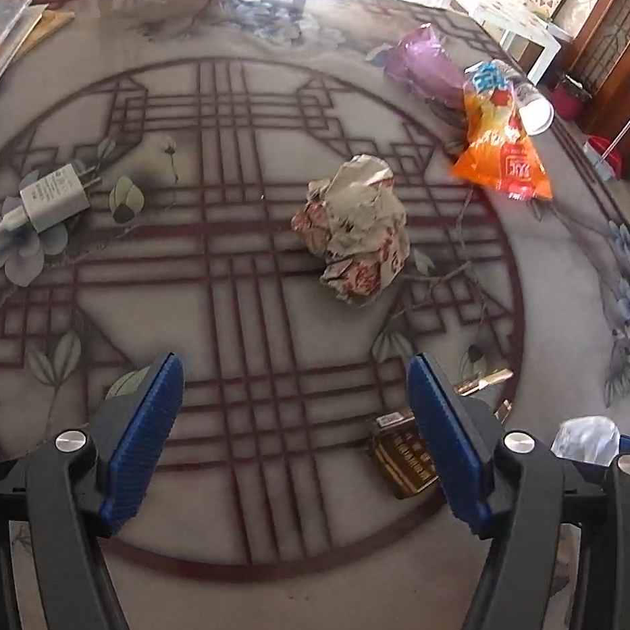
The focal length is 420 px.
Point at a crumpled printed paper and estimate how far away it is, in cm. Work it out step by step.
Location: (354, 231)
Opposite edges: (331, 178), (388, 286)
Apparent size = sqrt((388 - 331)^2 + (286 - 178)^2) = 122 px
Real size ≈ 7.1 cm
Depth = focal length * real size / apparent size = 420 * 7.1 / 122 = 24.4 cm
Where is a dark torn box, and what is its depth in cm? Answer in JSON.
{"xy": [401, 454], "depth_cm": 19.7}
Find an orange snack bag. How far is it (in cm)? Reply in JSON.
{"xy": [499, 136], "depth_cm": 32.4}
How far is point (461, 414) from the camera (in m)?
0.086
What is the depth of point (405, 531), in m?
0.188
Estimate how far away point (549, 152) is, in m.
0.413
